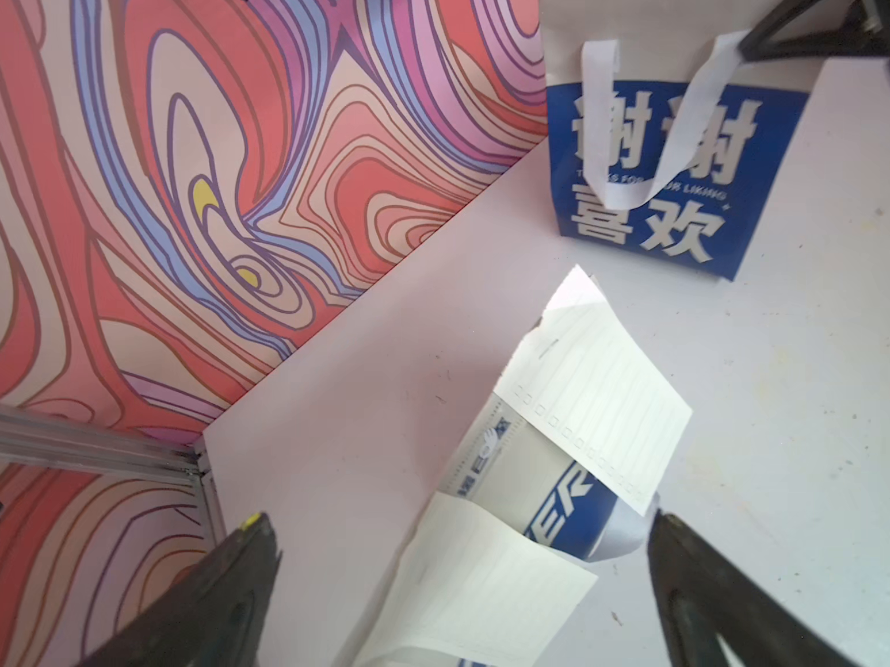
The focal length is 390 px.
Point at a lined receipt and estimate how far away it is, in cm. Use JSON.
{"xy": [580, 380], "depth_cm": 20.2}
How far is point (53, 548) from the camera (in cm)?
38.5
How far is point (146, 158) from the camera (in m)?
0.358
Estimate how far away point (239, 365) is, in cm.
54.6
